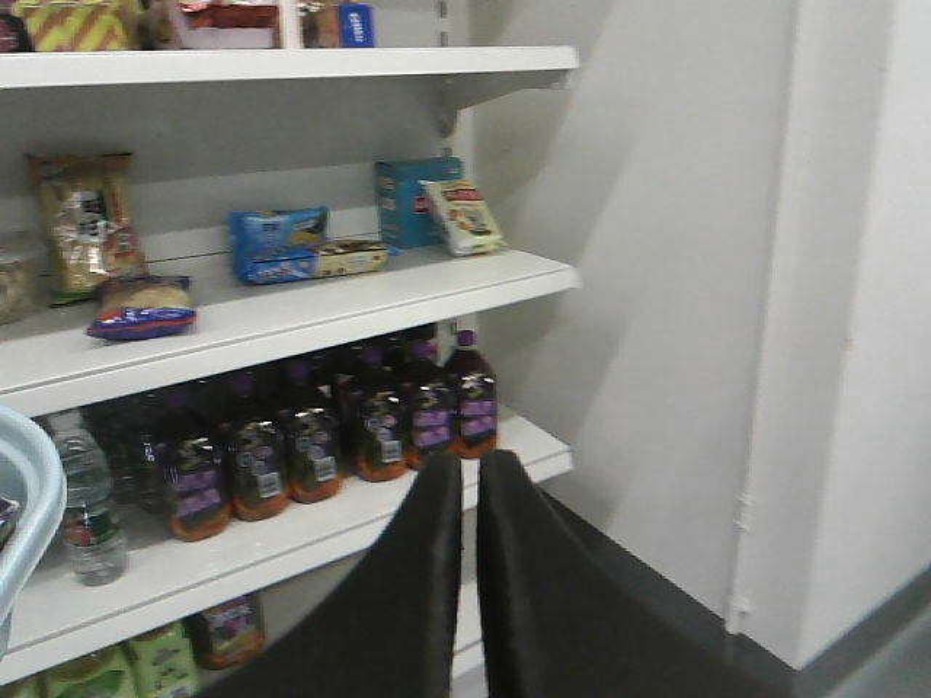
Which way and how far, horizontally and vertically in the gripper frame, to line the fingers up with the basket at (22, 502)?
The gripper should go 18.9cm to the left and 10.8cm down.
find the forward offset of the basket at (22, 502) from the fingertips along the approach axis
Around 16.1cm to go.
